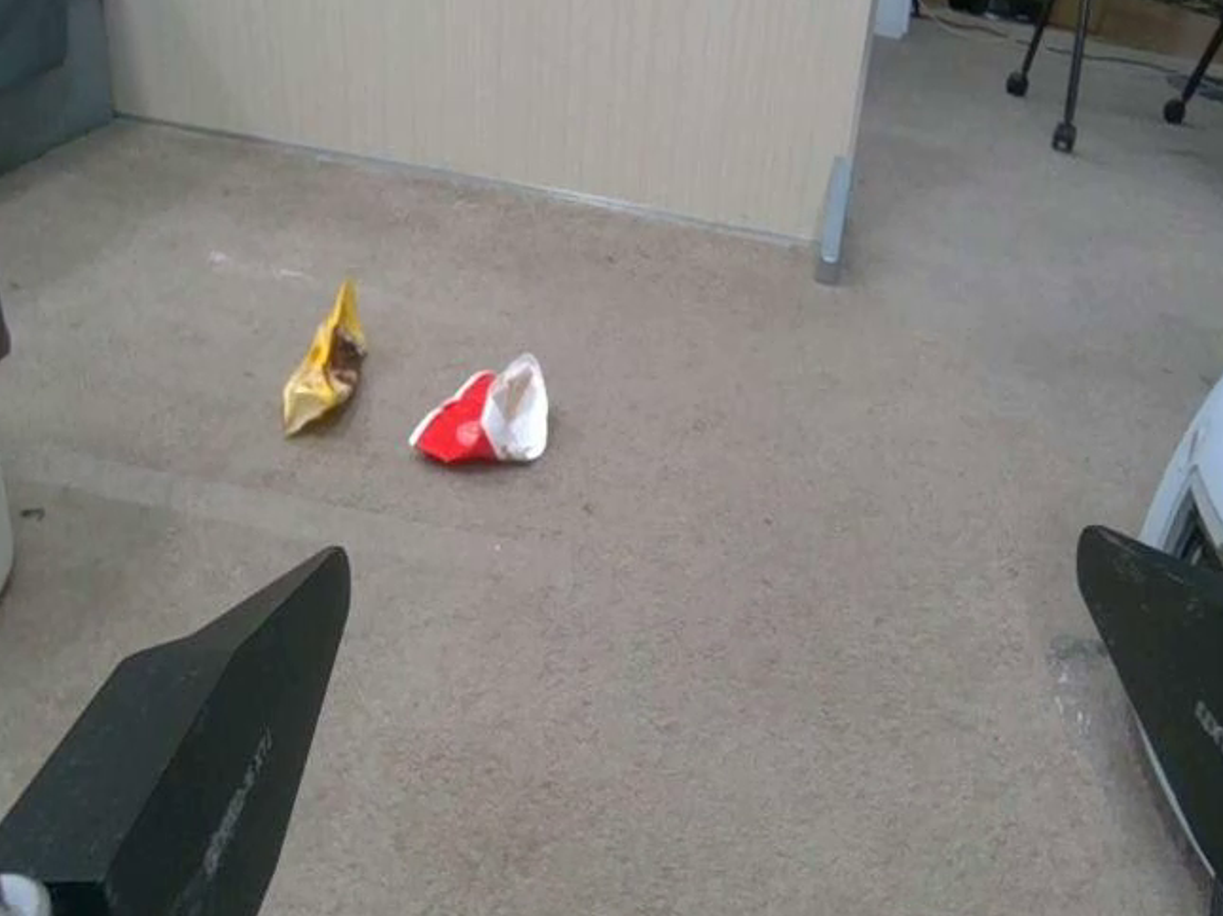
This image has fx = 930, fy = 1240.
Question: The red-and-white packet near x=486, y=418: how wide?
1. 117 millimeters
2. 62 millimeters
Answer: 1

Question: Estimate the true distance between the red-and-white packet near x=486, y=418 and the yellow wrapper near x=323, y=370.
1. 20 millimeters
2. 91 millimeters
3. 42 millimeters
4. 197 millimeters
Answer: 4

